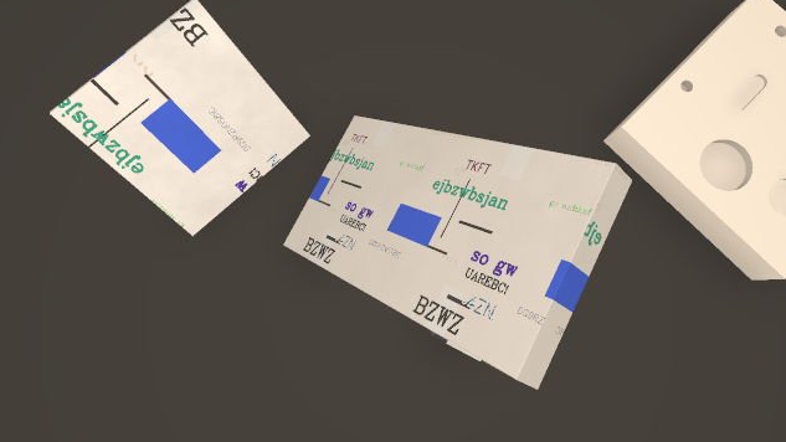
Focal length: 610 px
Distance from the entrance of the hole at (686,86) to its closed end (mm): 11
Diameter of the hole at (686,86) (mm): 10
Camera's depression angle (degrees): 83
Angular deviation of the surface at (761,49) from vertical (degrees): 90
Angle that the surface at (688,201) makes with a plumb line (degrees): 0
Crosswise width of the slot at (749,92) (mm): 12
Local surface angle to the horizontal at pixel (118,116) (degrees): 46
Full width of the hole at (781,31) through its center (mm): 10
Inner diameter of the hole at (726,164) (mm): 42
